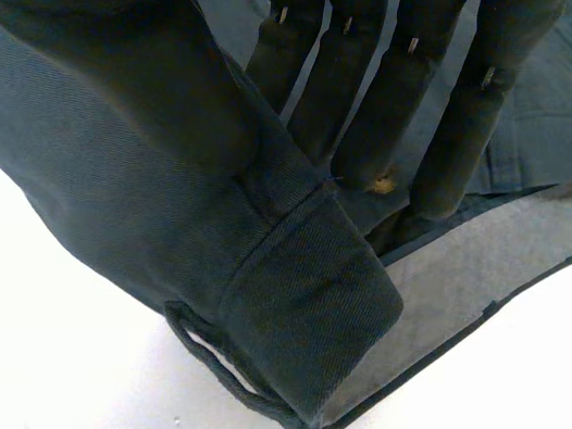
Q: Which is farther away in this picture, the surface at x=409, y=379 or the surface at x=509, y=274?
A: surface at x=509, y=274
Q: how far away is the surface at x=468, y=341 from the camera in this shot
Answer in mm. Just the number.
A: 194
Q: What is the distance between the surface at x=438, y=293 and the surface at x=19, y=201, measured point to point (mm)? Just the number.
A: 187
